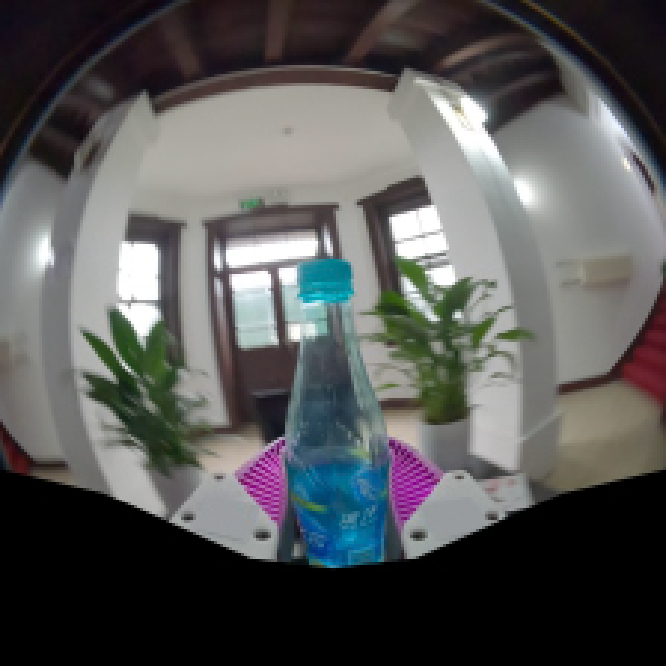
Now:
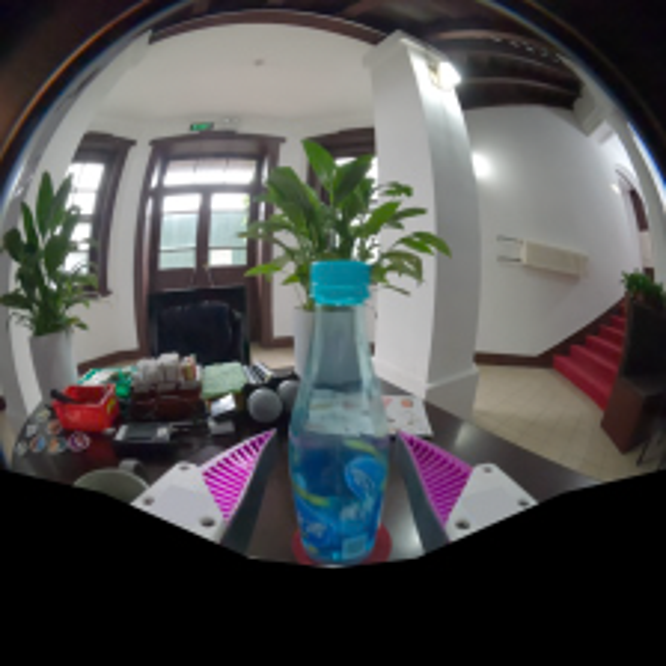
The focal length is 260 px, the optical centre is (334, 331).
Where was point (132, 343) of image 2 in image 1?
[222, 420]
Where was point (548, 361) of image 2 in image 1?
[619, 372]
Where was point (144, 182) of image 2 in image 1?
[207, 264]
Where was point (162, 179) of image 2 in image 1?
[225, 260]
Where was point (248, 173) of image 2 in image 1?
[310, 244]
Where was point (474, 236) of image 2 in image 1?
[542, 288]
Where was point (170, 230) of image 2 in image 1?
[246, 309]
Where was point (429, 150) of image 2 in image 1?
[489, 214]
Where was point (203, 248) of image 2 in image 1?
[281, 323]
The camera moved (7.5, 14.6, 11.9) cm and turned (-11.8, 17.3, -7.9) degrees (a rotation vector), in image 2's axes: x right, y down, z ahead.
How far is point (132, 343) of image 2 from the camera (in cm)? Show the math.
In image 1: (222, 420)
Lens distortion: too large to triangulate
Estimated depth ~ 274.0 cm
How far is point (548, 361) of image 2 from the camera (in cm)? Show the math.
In image 1: (619, 372)
Lens distortion: too large to triangulate
Estimated depth ~ 238.1 cm
